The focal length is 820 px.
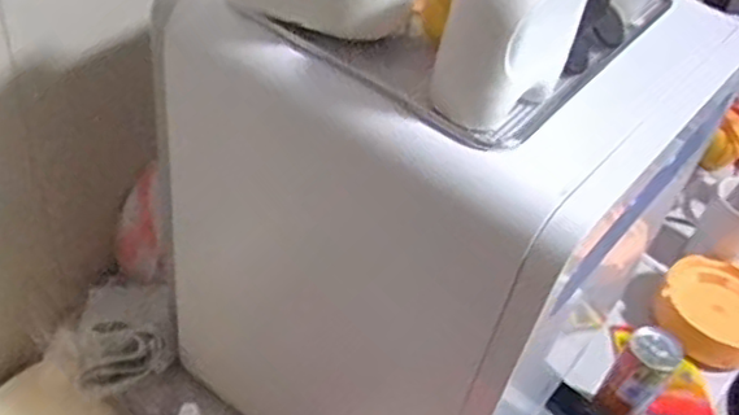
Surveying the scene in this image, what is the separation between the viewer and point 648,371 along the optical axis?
0.770 metres

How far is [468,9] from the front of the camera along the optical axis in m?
0.437

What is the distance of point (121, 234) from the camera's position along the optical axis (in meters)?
0.861

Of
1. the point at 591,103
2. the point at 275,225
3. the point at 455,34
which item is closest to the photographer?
the point at 455,34

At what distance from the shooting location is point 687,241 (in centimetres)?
108.2

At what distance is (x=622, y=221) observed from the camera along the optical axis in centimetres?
62.0

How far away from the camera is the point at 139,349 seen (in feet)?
2.516

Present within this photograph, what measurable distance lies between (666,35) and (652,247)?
0.414 meters

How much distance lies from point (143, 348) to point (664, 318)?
1.928 ft

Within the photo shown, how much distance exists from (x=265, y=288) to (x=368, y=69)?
9.00 inches

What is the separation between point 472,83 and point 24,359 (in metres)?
0.557

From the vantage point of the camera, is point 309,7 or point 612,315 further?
point 612,315

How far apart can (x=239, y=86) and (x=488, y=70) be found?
176 millimetres

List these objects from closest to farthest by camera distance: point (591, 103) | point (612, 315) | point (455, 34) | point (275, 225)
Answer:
point (455, 34) < point (275, 225) < point (591, 103) < point (612, 315)

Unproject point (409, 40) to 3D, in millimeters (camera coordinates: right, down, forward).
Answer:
(25, -106, 530)

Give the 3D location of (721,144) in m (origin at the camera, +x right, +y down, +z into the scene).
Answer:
(0.486, -0.085, 1.157)

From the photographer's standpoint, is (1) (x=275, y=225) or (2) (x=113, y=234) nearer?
(1) (x=275, y=225)

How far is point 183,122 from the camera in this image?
59.9 centimetres

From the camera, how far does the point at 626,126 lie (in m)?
0.787

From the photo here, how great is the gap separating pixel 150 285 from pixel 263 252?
29.6 centimetres

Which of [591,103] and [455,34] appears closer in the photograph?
[455,34]

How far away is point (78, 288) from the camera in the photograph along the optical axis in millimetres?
832

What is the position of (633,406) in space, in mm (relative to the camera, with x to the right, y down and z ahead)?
(263, 200, 815)
